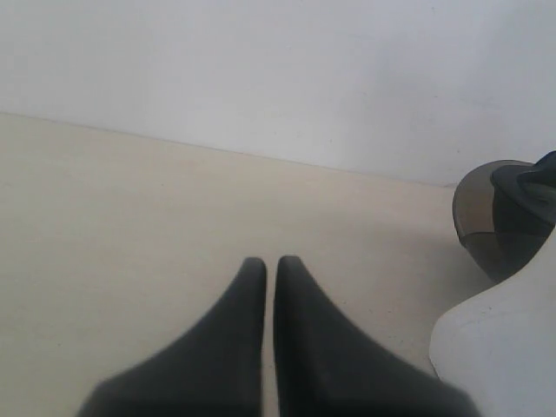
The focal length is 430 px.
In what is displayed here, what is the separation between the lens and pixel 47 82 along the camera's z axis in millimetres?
648

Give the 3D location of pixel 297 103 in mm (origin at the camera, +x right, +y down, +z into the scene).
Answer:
(33, -134, 670)

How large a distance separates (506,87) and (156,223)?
55.6 centimetres

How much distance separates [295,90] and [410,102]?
7.14 inches

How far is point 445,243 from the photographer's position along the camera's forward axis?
58.0 centimetres

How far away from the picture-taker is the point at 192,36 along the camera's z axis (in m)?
0.617

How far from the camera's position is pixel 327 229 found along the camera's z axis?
1.814ft

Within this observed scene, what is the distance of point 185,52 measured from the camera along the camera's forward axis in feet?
2.060

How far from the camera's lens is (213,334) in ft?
0.242

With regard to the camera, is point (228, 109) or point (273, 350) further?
point (228, 109)

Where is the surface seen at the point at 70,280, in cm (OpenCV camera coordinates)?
(-18.8, 8.3, 39.6)

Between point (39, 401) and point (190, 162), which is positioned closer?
point (39, 401)

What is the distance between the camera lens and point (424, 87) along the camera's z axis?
26.07 inches

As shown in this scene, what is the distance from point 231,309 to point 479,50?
0.673 metres

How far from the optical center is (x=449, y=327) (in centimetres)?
35.6

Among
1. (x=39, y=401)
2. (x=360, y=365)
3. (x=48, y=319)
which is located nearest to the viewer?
(x=360, y=365)

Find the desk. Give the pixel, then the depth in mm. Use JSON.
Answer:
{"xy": [130, 217], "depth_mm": 497}

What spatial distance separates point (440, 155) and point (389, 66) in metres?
0.182
